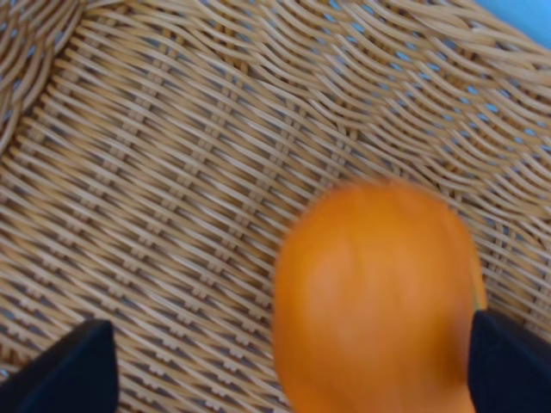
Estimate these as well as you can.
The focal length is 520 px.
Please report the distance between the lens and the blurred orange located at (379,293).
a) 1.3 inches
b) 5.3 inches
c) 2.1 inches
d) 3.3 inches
b
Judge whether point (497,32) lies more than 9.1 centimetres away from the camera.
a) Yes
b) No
a
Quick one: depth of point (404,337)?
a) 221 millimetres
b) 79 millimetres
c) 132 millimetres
c
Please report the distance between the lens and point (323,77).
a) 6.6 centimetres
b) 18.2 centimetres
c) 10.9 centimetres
b
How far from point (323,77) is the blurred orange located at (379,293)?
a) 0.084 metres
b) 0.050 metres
a
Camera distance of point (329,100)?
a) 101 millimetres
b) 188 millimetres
b
